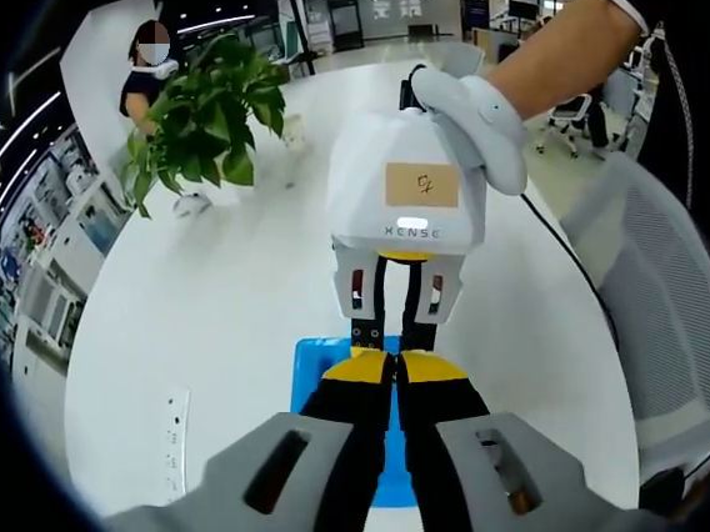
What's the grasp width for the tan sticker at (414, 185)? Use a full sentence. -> To fit around the tan sticker at (414, 185), the fingers should spread 0.015 metres.
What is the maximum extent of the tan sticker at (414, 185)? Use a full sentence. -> The longest visible dimension of the tan sticker at (414, 185) is 0.025 metres.
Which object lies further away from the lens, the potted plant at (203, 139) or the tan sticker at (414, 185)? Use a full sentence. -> In this photo, of the potted plant at (203, 139) and the tan sticker at (414, 185), the more distant one is the potted plant.
